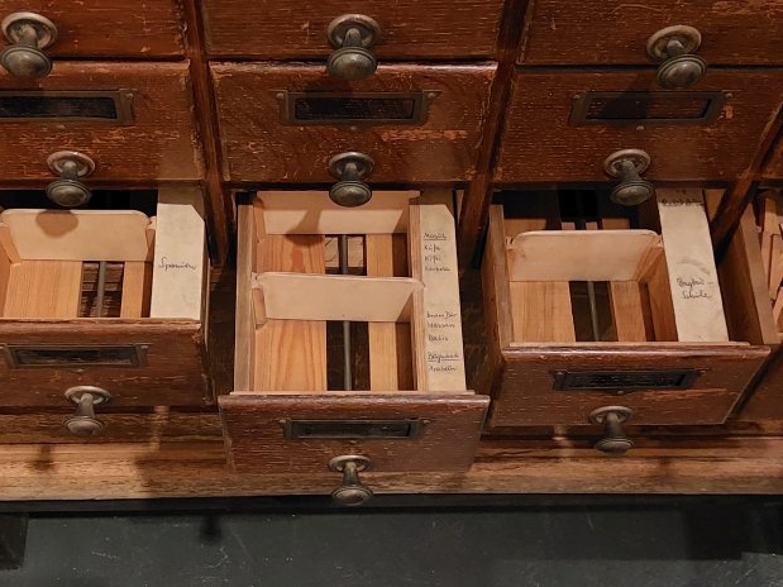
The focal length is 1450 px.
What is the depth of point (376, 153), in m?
0.840
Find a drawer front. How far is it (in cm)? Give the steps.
Location: (328, 137)
Opposite edges: (221, 122), (482, 119)
Size in the image = √((482 - 221)² + (122 - 119)²) = 261 px
True size ≈ 14.7 cm
Depth = focal length × true size / size in the image = 1450 × 14.7 / 261 = 81.7 cm
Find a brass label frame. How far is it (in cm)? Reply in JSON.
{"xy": [110, 95], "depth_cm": 78.8}
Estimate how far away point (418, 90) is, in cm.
79.5
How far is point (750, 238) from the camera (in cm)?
88.7
